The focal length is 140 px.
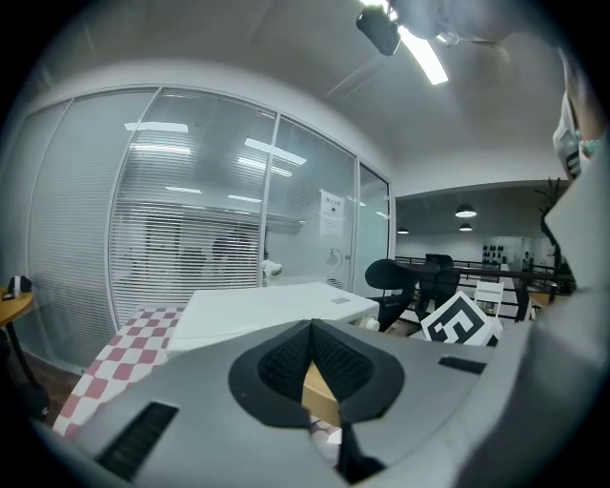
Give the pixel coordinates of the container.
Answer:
(319, 393)

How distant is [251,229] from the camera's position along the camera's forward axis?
0.980m

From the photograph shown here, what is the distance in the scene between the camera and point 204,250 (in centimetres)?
81.3

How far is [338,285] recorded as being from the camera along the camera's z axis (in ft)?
4.882

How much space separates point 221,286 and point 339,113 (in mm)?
2278

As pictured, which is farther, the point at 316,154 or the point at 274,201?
the point at 316,154

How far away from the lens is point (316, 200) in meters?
1.286

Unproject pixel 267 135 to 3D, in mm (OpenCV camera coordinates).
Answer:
(-324, -910, 1008)

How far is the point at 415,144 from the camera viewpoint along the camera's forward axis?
5.802ft

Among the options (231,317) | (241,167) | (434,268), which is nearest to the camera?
(231,317)

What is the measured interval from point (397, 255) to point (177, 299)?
604.8 cm

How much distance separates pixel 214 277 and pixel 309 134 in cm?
151.3

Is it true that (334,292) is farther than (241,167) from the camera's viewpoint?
No

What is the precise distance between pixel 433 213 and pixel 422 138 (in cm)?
303.3

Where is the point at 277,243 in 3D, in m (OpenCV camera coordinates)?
(-0.218, -0.010, 1.088)

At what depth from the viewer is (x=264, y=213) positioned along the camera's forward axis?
1015 mm

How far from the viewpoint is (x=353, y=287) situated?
1.594 metres

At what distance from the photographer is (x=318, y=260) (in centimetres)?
131.6
